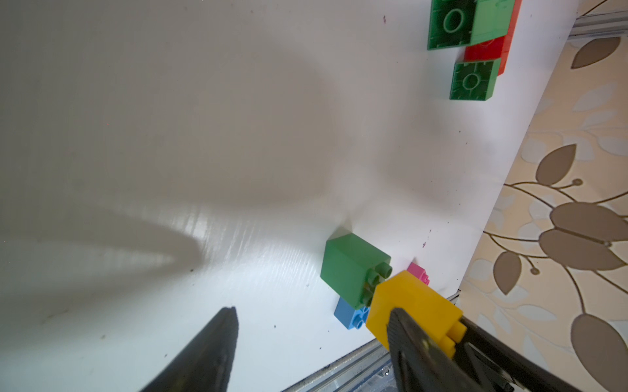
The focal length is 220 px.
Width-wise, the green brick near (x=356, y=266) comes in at 4.1 cm.
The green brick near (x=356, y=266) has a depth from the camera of 14.5 cm.
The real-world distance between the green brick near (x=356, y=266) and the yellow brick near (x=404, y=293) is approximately 3.2 cm.
